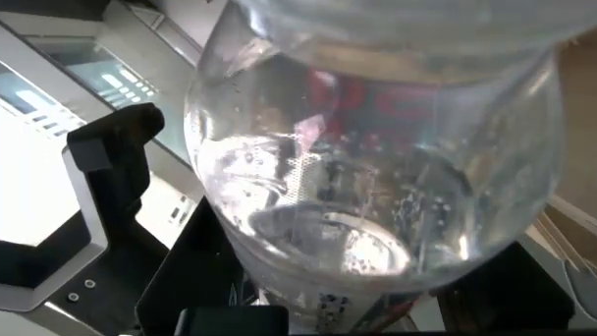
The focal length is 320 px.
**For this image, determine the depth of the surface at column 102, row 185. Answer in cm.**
20.3 cm

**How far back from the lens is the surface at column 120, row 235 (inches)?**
8.8 in

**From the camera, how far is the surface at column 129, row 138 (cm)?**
20.0 cm

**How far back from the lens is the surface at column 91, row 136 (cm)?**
17.9 cm

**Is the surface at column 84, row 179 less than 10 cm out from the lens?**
No

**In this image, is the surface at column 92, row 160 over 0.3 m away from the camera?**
No

